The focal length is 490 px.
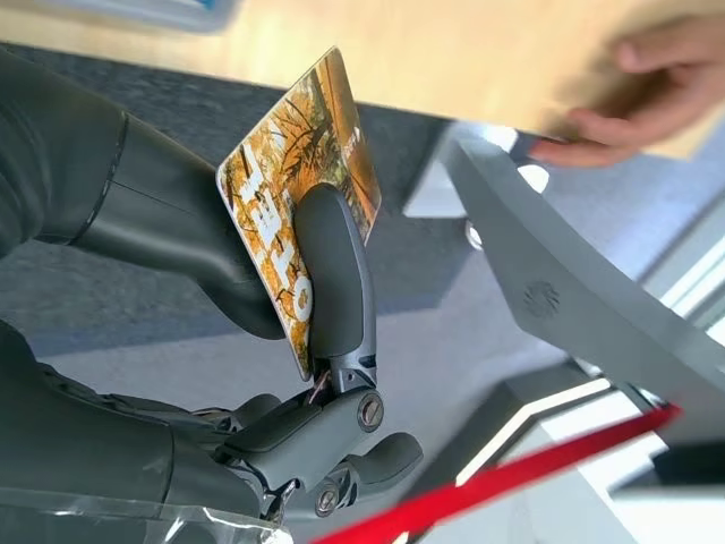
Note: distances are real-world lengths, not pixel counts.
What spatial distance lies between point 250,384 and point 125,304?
718mm

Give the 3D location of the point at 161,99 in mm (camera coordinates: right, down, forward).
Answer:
(-388, -333, 918)

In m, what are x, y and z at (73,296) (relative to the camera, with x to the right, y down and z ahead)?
(-0.717, 0.061, 1.160)

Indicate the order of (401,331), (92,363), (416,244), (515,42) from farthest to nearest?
(401,331), (416,244), (92,363), (515,42)

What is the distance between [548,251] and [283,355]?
1050 mm

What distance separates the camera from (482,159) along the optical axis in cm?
137.7

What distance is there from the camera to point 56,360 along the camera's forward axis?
1.272m

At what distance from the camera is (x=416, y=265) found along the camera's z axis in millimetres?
1781

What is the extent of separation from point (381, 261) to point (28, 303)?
1.029m

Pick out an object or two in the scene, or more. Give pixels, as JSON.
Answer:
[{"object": "orange patterned room key", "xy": [298, 188]}]

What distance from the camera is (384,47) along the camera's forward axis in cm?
24.4

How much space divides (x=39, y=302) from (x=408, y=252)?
1.108 m

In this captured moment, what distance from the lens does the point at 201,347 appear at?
1.546 meters

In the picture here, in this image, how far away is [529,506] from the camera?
3236 millimetres

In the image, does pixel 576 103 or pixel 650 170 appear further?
pixel 650 170

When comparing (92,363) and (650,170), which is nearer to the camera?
(92,363)

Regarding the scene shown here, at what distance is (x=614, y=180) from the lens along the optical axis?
2.186 meters

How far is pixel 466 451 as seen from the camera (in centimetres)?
340.7
